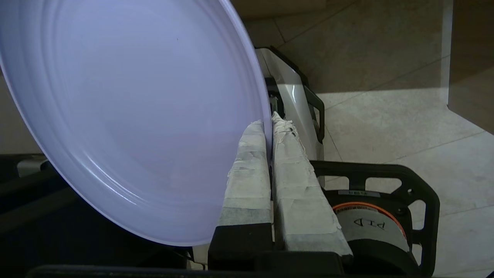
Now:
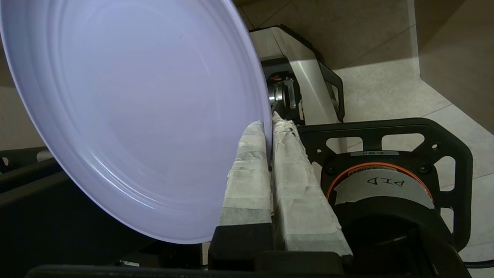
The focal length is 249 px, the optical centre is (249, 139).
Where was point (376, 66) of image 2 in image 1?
[404, 92]
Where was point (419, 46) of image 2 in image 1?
[450, 77]
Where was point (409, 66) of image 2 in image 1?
[435, 96]
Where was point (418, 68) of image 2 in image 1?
[447, 98]
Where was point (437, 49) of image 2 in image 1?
[477, 84]
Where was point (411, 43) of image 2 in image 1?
[441, 74]
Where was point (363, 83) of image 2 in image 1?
[389, 108]
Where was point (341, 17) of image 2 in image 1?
[375, 41]
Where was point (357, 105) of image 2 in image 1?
[379, 127]
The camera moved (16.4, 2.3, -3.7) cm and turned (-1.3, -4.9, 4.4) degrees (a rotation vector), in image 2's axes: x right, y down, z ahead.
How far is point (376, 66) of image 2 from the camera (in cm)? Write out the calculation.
Same point in image 1: (404, 92)
Lens distortion: small
Without the rotation = (404, 92) rotated by (1.3, 4.9, -4.4) degrees = (432, 70)
Parallax in x = 432 - 376 = 56 px
Pixels from centre = 432 - 249 = 183 px
Depth = (focal length × move right - pixels from centre × move ahead) / parallax = (249 × 16.4 - 183 × (-3.7)) / 56 = (4083.6 - (-677.1)) / 56 = 4760.7 / 56 = 85.0 cm
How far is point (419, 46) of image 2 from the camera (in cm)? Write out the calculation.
Same point in image 1: (450, 77)
Lens distortion: small
Without the rotation = (450, 77) rotated by (1.3, 4.9, -4.4) degrees = (483, 48)
Parallax in x = 483 - 419 = 64 px
Pixels from centre = 483 - 249 = 234 px
Depth = (focal length × move right - pixels from centre × move ahead) / parallax = (249 × 16.4 - 234 × (-3.7)) / 64 = (4083.6 - (-865.8)) / 64 = 4949.4 / 64 = 77.3 cm
